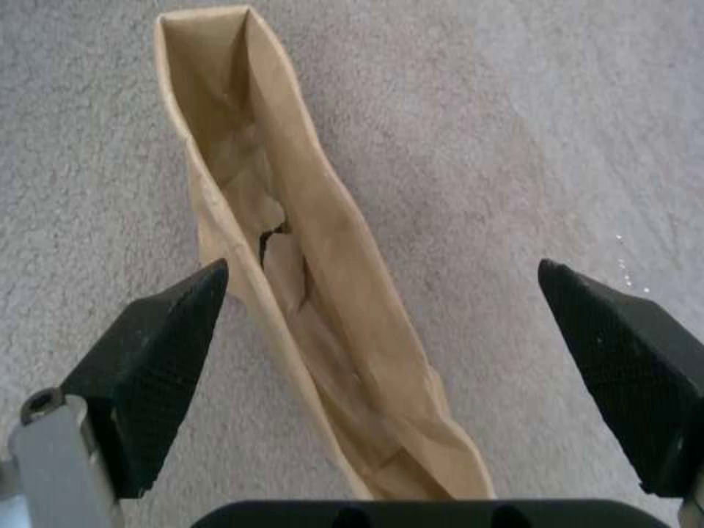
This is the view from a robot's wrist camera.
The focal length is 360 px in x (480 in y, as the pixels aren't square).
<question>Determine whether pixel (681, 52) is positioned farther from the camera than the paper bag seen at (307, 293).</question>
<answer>Yes</answer>
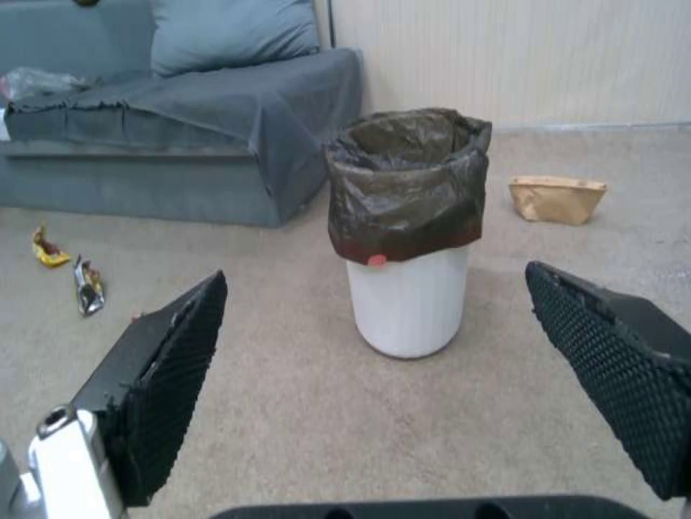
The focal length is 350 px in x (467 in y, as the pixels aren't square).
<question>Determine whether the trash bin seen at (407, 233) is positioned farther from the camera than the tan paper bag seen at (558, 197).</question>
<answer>No</answer>
